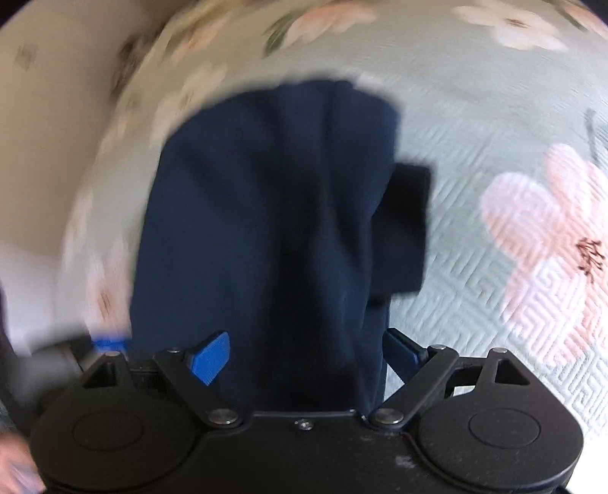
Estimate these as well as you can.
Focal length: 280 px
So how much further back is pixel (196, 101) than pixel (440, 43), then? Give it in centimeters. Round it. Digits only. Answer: 14
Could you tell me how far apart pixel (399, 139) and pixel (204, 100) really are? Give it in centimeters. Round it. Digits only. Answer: 34
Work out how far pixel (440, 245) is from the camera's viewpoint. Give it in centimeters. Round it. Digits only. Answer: 20
